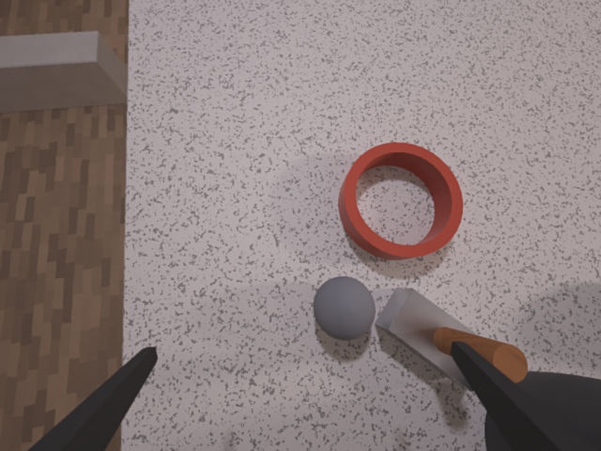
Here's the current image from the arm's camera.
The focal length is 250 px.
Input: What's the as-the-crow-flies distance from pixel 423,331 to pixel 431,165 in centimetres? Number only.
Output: 13
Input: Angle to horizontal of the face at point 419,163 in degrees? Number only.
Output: 90
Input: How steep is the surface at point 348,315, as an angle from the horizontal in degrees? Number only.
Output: 9
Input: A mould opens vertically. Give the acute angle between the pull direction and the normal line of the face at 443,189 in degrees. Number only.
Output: 89
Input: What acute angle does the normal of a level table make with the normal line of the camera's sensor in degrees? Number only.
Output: 13
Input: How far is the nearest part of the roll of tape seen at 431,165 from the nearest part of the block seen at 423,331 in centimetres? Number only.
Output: 2
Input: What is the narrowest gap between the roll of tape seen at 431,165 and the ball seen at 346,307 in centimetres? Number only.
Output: 3
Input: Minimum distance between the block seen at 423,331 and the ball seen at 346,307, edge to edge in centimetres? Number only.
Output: 1
